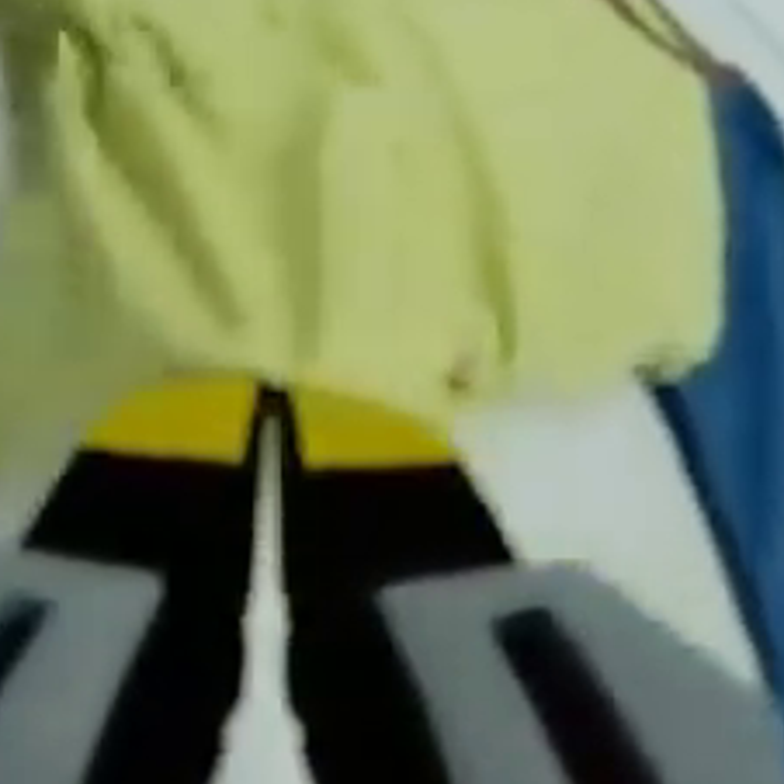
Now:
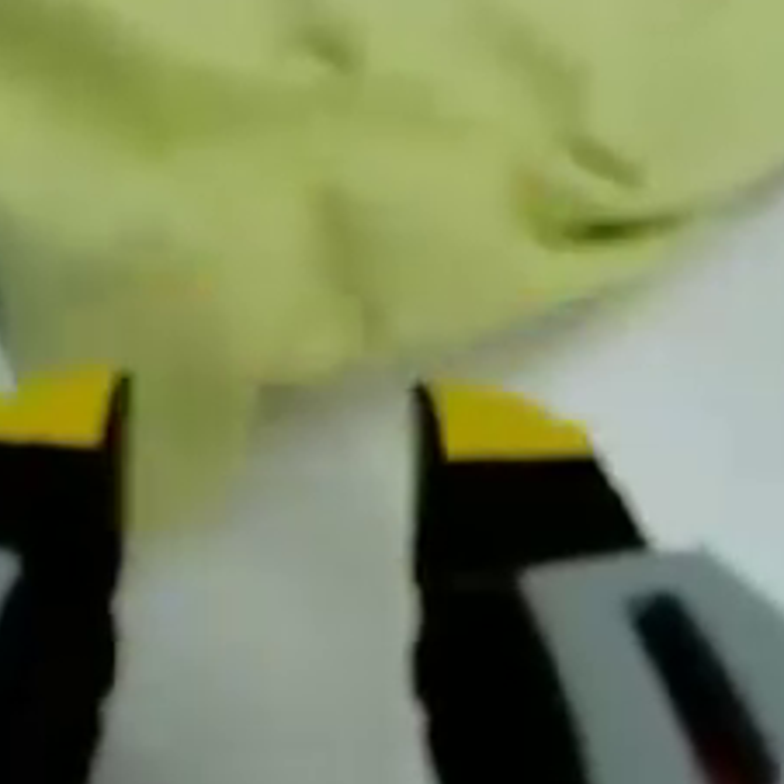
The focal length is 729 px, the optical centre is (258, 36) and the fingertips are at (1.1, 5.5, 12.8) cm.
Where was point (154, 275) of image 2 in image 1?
[79, 229]
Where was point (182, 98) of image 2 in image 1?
[164, 83]
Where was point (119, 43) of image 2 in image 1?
[123, 1]
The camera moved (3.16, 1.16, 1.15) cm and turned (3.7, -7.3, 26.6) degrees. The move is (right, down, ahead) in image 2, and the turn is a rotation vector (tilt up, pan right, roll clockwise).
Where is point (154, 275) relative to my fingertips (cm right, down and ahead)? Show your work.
In image 1: (79, 229)
Lens distortion: small
Without the rotation = (79, 229) rotated by (-3.7, 7.3, -26.6) degrees = (285, 315)
Shift in x = 285 − 154 = 131 px
Pixels from centre = 285 − 258 = 27 px
Depth = (focal length × move right − pixels from centre × move ahead) ÷ shift = (729 × 3.16 − 27 × 1.15) ÷ 131 = (2303.64 − 31.05) ÷ 131 = 2272.59 ÷ 131 = 17.3 cm
Right of the camera ≈ -2.6 cm
Down from the camera ≈ 6.0 cm
Offset = (right, down, depth) − fingertips = (-2.6, 6.0, 17.3) − (1.1, 5.5, 12.8) = (-3.7, 0.5, 4.5) cm
If I closed now, would that point be between the fingertips? no
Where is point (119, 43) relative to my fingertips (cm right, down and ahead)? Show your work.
In image 1: (123, 1)
Lens distortion: small
Without the rotation = (123, 1) rotated by (-3.7, 7.3, -26.6) degrees = (223, 89)
Shift in x = 223 − 119 = 104 px
Pixels from centre = 223 − 258 = -35 px
Depth = (focal length × move right − pixels from centre × move ahead) ÷ shift = (729 × 3.16 − (-35) × 1.15) ÷ 104 = (2303.64 − (-40.25)) ÷ 104 = 2343.89 ÷ 104 = 22.5 cm
Right of the camera = (x − centre x) × depth ÷ focal length = (119 − 258) × 22.5 ÷ 729 = -4.3 cm
Down from the camera = (y − centre y) × depth ÷ focal length = (43 − 36) × 22.5 ÷ 729 = 0.2 cm
Offset = (right, down, depth) − fingertips = (-4.3, 0.2, 22.5) − (1.1, 5.5, 12.8) = (-5.4, -5.3, 9.7) cm
If I closed now, would that point be between the fingertips? no
